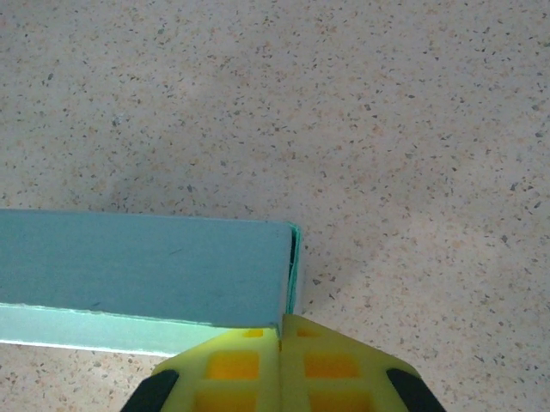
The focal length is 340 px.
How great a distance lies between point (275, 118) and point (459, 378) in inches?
7.25

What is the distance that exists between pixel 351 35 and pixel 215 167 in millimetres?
126

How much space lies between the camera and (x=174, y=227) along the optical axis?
104 millimetres

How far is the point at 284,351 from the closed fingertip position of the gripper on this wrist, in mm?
23

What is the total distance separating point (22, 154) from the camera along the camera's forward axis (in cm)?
22.9

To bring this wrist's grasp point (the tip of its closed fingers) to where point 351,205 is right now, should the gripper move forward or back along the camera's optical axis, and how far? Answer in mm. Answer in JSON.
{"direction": "forward", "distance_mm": 110}

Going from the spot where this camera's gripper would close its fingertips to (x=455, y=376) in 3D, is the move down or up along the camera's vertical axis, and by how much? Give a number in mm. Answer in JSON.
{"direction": "down", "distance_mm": 57}

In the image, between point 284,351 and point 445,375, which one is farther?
point 445,375

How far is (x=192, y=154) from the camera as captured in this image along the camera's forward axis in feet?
0.715

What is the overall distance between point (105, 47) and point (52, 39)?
0.139 ft

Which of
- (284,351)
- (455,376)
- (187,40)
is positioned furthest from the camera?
(187,40)

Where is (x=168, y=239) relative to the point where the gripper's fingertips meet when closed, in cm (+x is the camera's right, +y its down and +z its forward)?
(-3.4, -2.6, 0.8)

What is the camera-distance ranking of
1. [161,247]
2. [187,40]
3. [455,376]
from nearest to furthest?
[161,247] < [455,376] < [187,40]

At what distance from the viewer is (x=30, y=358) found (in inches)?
8.02

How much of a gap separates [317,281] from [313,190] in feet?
0.178

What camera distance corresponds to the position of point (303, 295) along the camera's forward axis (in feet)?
0.645

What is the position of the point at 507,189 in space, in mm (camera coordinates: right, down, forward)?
(136, -12, 196)

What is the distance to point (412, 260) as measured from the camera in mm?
194

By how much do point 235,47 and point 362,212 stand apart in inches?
5.53

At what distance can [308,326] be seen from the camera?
8.3 cm

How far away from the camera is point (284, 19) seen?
9.01 inches

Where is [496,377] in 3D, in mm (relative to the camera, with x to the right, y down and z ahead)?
(119, 91, 180)

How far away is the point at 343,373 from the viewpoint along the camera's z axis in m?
0.073

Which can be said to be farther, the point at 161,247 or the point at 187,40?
the point at 187,40

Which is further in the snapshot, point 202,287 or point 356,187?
point 356,187

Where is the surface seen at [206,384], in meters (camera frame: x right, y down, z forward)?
(-0.013, 0.032, 0.061)
